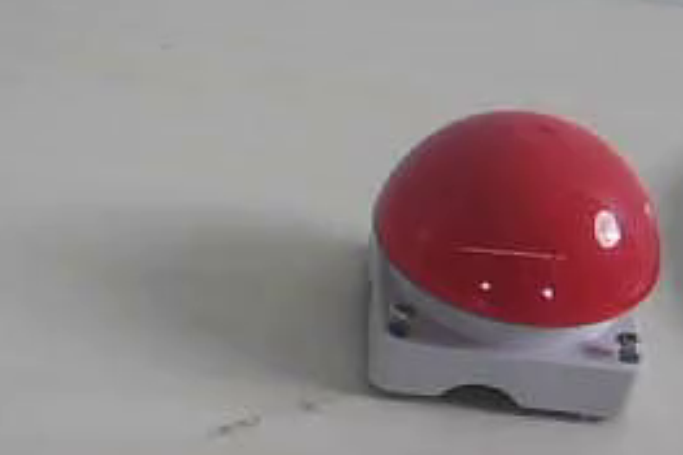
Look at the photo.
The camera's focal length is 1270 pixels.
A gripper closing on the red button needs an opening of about 3.5 inches.
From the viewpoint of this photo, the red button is 14.9 inches away.
